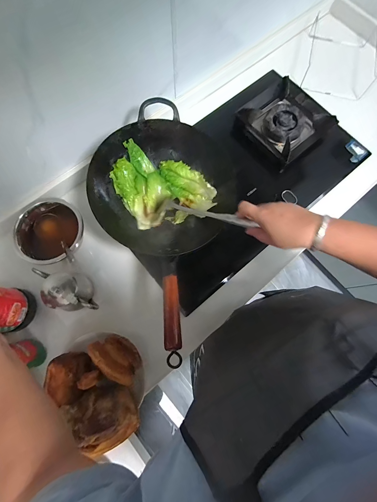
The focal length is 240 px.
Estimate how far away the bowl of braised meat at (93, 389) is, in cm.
52.9
